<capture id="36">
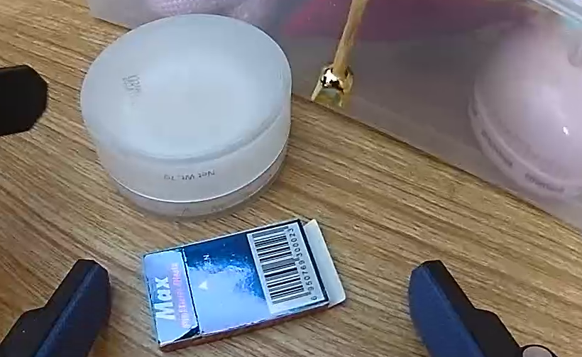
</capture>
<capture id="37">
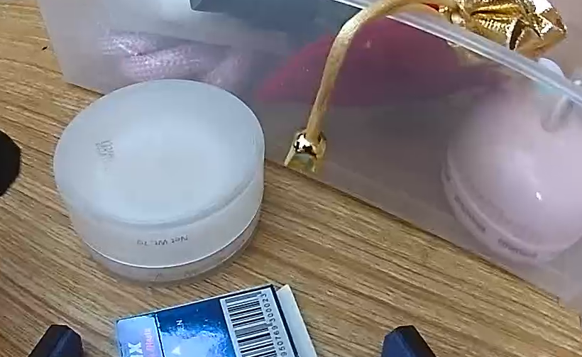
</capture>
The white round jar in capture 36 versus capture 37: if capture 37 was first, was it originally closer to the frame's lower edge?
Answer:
yes
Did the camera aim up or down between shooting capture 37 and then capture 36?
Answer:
down
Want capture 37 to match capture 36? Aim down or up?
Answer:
down
